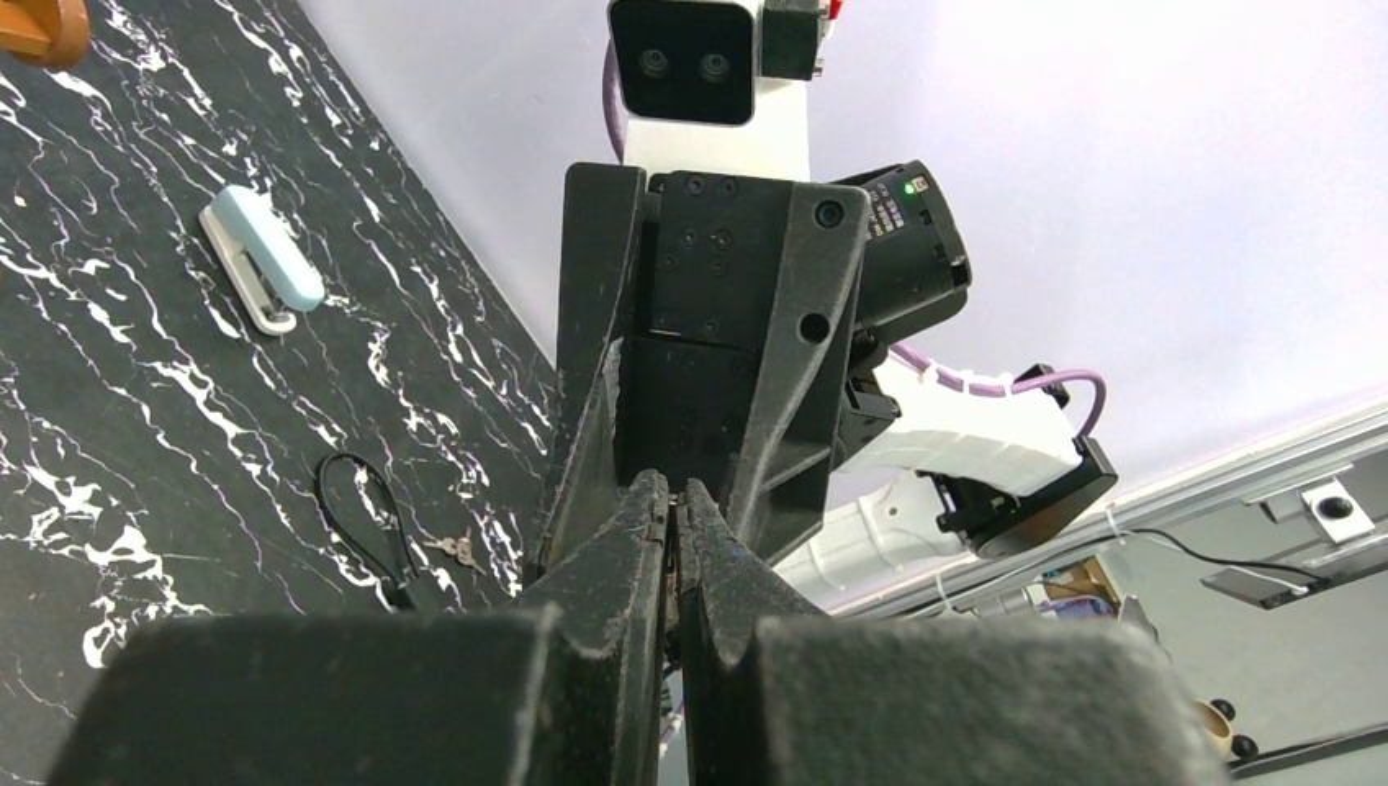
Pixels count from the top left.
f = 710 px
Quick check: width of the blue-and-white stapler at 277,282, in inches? Approximately 2.0 in
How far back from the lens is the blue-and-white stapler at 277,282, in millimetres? Approximately 493 mm
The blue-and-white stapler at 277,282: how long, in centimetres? Approximately 10.0 cm
